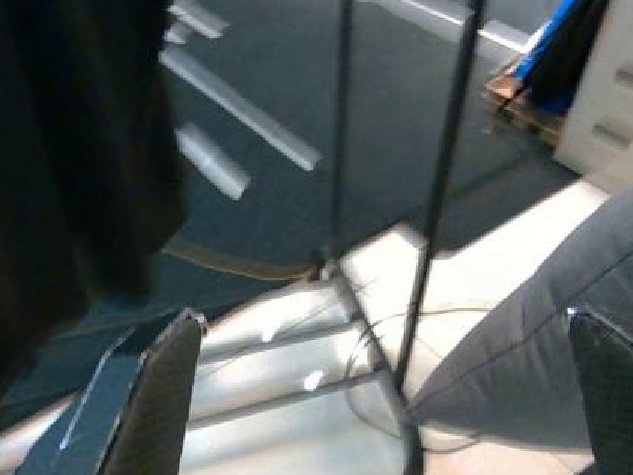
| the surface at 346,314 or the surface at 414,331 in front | the surface at 414,331 |
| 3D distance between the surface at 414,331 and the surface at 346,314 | 33 cm |
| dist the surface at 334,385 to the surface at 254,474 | 19 cm |
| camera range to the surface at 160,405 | 9 cm |
